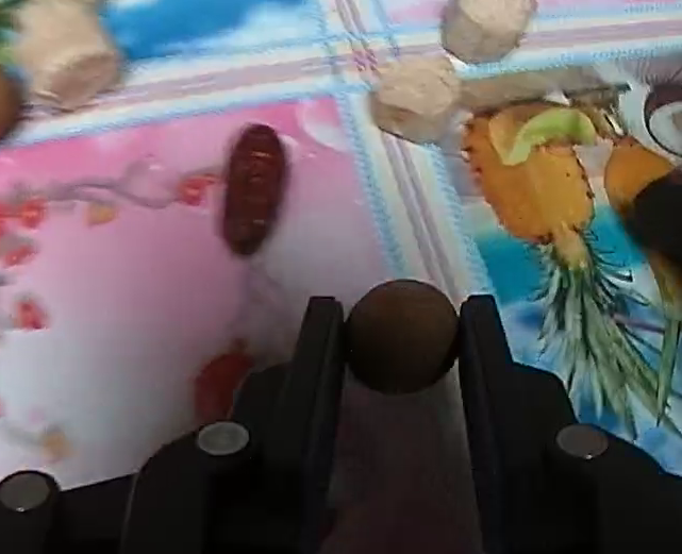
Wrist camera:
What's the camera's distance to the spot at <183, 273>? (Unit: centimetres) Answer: Approximately 15.3cm.
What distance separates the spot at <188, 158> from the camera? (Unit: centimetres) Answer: About 16.5cm.
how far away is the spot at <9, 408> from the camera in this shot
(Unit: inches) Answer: It's about 5.4in away.
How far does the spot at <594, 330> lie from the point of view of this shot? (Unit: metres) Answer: 0.154m.
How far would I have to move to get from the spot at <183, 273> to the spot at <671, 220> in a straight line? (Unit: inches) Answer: They're about 4.6in apart.
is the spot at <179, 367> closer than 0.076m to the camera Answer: No.
